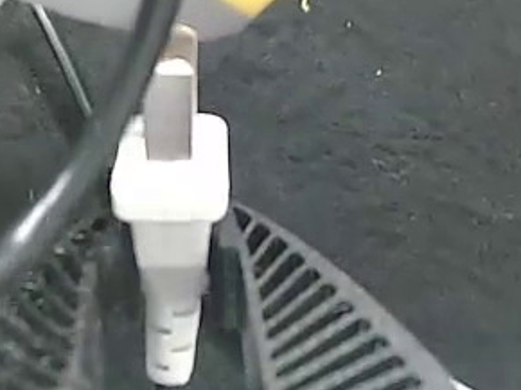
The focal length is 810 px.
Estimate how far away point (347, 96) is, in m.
0.230
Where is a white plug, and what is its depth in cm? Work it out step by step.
Location: (169, 171)
Endpoints: (114, 206), (227, 206)
Apparent size = 227 - 114 = 113 px
Actual size ~ 1.5 cm
Distance = focal length * actual size / apparent size = 810 * 1.5 / 113 = 10.8 cm
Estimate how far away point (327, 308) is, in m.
0.103
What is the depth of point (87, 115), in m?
0.202
